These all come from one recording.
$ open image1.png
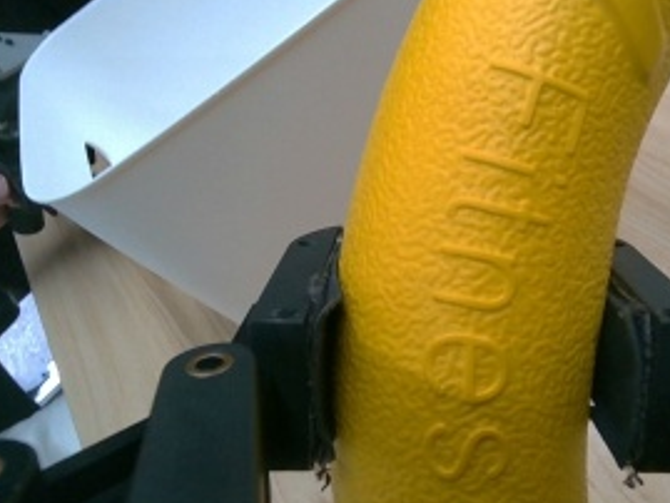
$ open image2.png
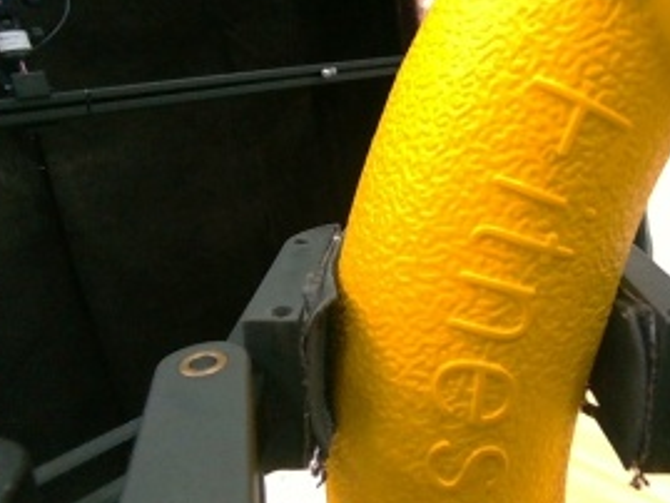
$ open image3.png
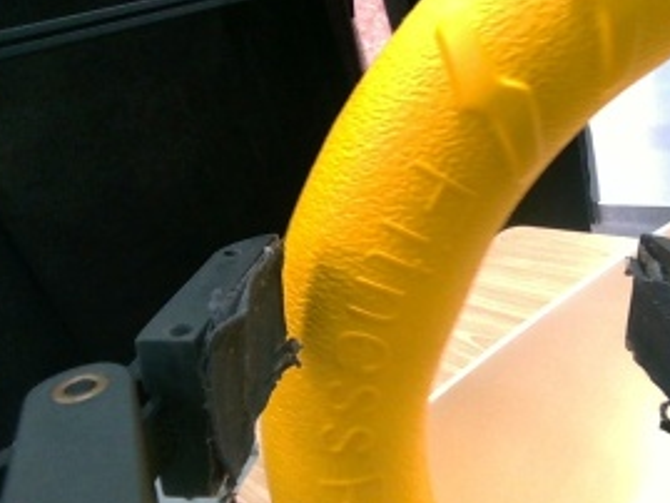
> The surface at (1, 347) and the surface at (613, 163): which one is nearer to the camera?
the surface at (1, 347)
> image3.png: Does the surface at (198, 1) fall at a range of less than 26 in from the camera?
no
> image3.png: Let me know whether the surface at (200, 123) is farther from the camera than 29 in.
yes
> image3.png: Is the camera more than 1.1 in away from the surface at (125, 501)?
yes
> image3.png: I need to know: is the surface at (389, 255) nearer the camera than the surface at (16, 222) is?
yes
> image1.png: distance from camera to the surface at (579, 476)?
2.9 in
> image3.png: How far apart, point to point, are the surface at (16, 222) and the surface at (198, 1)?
19.7 in
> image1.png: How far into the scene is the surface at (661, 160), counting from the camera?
9.9 in
